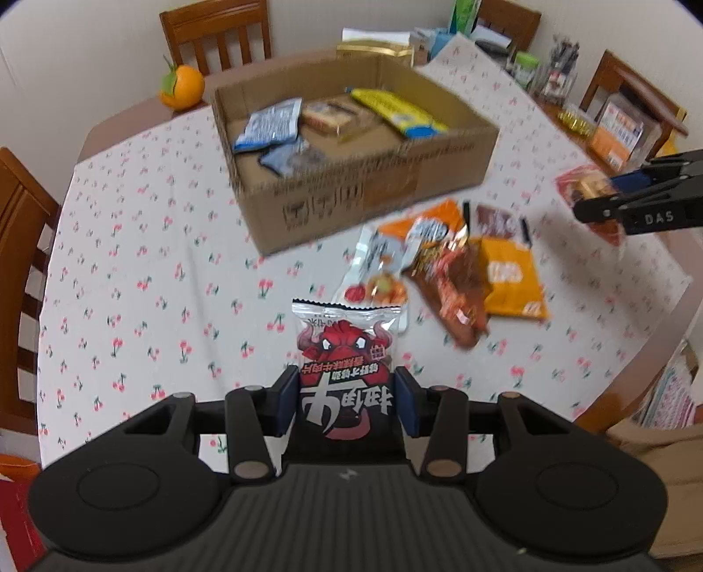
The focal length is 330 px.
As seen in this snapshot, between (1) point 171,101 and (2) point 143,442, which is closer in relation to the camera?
(2) point 143,442

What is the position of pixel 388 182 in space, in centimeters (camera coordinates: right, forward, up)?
(3.5, 26.6, 9.6)

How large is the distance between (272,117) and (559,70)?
1.799 ft

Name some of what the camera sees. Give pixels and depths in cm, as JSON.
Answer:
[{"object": "cherry-print tablecloth", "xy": [154, 286], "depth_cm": 26.5}, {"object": "red-and-black bull-print snack packet", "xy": [346, 352], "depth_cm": 15.0}, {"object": "open cardboard box", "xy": [374, 193], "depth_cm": 27.0}]

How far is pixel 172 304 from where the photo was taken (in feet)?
0.84

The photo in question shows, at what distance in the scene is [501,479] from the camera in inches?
2.09

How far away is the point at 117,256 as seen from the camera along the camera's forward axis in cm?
28.2

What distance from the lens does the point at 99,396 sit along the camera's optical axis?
211 mm

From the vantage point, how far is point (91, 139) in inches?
16.89

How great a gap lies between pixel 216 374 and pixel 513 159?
16.43 inches

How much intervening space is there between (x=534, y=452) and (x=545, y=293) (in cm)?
25.0

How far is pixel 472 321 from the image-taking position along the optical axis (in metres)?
0.23

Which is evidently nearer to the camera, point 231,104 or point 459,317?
point 459,317

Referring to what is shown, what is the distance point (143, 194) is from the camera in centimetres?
32.9

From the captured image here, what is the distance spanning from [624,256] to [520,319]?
0.20 meters

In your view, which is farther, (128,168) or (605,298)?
(128,168)

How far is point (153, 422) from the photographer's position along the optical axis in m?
0.08

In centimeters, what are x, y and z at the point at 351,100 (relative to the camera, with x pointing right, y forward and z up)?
(0.6, 40.7, 27.6)
